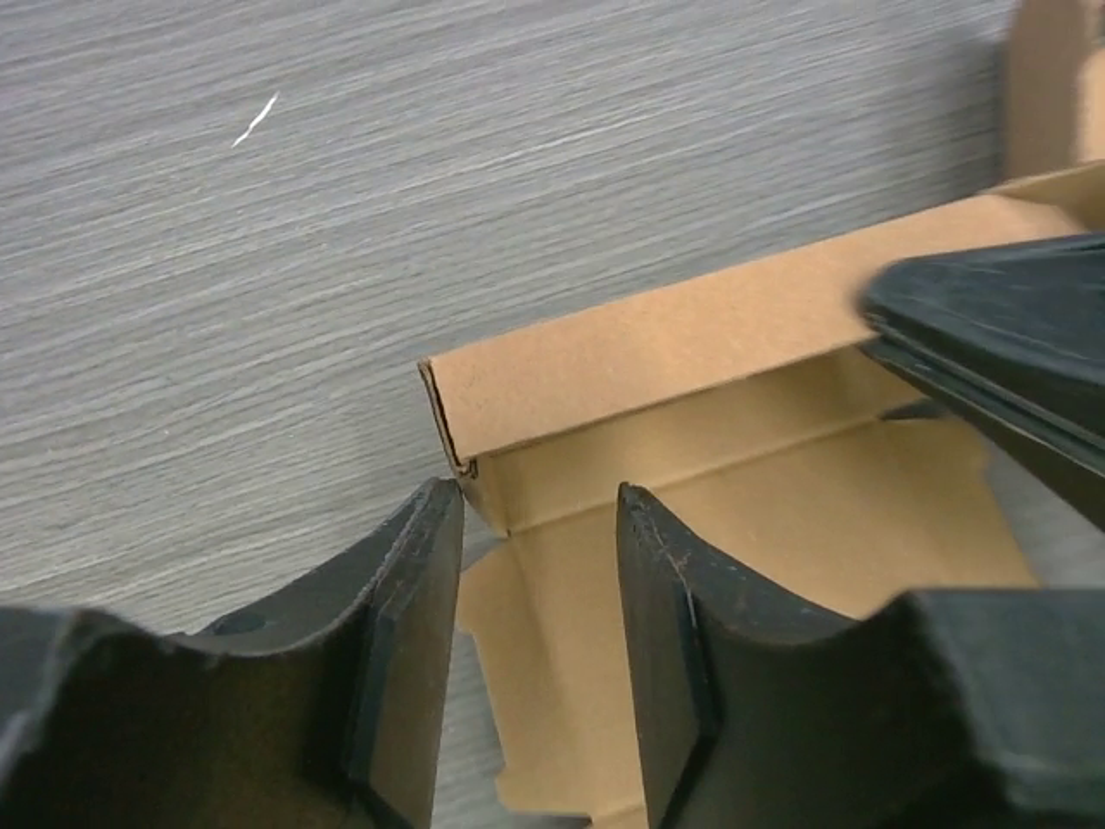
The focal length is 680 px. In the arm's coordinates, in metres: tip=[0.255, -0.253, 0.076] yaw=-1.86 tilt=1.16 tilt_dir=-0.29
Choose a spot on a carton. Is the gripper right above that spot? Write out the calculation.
Carton: at (543, 436)
Spot straight below the gripper: (541, 532)
Error right in the image ≈ 0.001 m
Error up in the image ≈ 0.009 m
Image right, in the arm's axes = (cos(yaw), sin(yaw)) = (cos(-1.86), sin(-1.86)) = (-0.285, -0.958)
Image up, in the arm's axes = (-sin(yaw), cos(yaw)) = (0.958, -0.285)
Move = error right · image right + error up · image up = 0.001 · (-0.285, -0.958) + 0.009 · (0.958, -0.285) = (0.008, -0.004) m
Target = tip + move = (0.255, -0.253) + (0.008, -0.004) = (0.263, -0.257) m
Length of the move = √(0.008² + (-0.004)²) = 0.009 m
Lined up (within 0.02 m)? 0.009 < 0.02, so yes
